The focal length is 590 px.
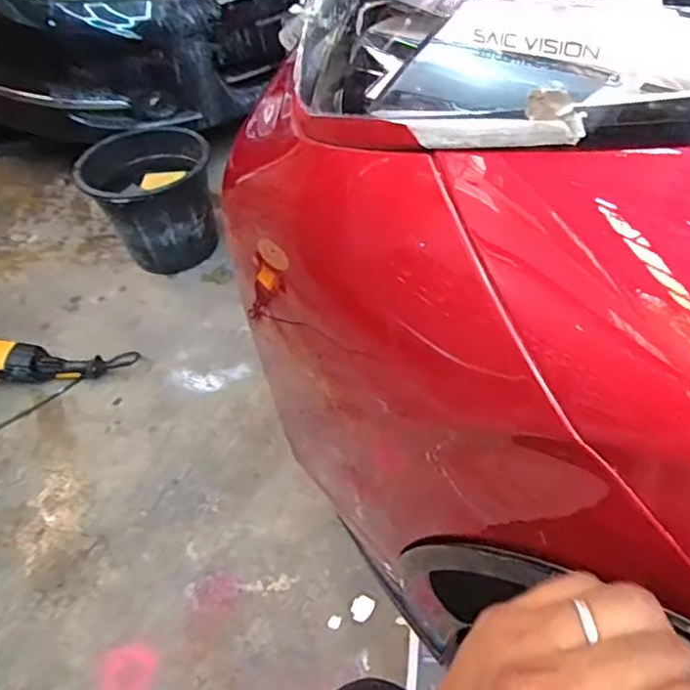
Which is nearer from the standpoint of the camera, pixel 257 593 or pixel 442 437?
pixel 442 437

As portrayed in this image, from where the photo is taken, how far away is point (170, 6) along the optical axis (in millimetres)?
1522

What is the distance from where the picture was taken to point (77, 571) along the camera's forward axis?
1.12 meters

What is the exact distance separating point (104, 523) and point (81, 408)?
0.920ft

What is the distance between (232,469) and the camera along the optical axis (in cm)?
121.9

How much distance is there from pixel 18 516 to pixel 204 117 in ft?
3.83

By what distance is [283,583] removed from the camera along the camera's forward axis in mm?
1062

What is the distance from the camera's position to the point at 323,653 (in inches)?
39.09

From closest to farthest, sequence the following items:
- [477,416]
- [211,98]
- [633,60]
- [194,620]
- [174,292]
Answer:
[633,60], [477,416], [194,620], [174,292], [211,98]

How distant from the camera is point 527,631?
8.21 inches

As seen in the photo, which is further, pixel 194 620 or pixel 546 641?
pixel 194 620

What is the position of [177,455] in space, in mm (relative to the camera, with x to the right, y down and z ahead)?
(-325, 214, 1240)

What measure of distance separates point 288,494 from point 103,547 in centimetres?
33.1

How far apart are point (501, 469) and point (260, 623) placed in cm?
48.2

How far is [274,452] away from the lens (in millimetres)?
1237

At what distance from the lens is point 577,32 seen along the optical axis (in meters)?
0.20

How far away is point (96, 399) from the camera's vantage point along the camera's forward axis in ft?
4.45

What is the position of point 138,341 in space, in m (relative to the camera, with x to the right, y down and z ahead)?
(-0.487, -0.014, 1.483)

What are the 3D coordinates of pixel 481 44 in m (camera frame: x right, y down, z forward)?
(0.056, -0.123, 0.229)

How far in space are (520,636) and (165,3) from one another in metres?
1.72

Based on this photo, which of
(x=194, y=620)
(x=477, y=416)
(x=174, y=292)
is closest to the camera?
(x=477, y=416)

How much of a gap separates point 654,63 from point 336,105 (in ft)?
0.79

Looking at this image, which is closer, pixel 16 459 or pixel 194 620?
pixel 194 620
